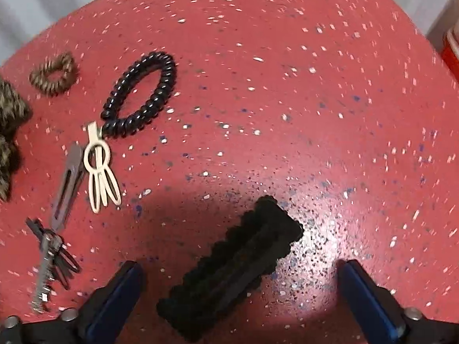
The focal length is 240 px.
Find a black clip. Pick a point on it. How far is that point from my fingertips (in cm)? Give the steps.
Where the fingertips would meet: at (242, 262), depth ≈ 12.9 cm
Black clip: at (235, 269), depth ≈ 9.9 cm
Forward = object depth - fingertip depth = 9.9 - 12.9 = -3.0 cm
Right of the fingertips ≈ -0.3 cm
Down from the fingertips ≈ -0.6 cm
Total distance = √(forward² + right² + down²) = √((-3.0)² + (-0.3)² + (-0.6)²) = 3.1 cm
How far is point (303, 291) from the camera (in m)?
0.10
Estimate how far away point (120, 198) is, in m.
0.12
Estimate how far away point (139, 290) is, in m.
0.10
